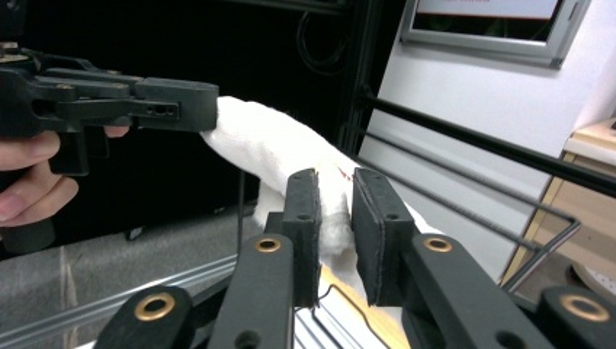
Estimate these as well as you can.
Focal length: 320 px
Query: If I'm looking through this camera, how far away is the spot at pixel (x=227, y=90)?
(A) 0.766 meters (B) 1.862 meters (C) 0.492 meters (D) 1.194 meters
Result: (D) 1.194 meters
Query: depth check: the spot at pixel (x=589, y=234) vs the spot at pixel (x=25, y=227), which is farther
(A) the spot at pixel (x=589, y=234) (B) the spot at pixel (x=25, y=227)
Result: (A) the spot at pixel (x=589, y=234)
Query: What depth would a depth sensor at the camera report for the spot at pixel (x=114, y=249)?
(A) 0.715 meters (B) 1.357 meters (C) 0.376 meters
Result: (B) 1.357 meters
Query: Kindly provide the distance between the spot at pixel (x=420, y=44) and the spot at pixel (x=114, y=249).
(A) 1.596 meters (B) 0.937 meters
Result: (A) 1.596 meters
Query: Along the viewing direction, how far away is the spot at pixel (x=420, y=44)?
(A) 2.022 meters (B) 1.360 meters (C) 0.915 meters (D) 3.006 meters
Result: (B) 1.360 meters
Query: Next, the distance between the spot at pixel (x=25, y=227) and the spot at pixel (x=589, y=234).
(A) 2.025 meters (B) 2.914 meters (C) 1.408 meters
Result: (C) 1.408 meters
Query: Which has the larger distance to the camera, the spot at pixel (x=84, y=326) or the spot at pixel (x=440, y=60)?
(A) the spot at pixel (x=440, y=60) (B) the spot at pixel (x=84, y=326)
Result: (A) the spot at pixel (x=440, y=60)
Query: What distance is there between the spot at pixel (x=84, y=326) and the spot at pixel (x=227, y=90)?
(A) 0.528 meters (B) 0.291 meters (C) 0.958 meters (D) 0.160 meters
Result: (C) 0.958 meters
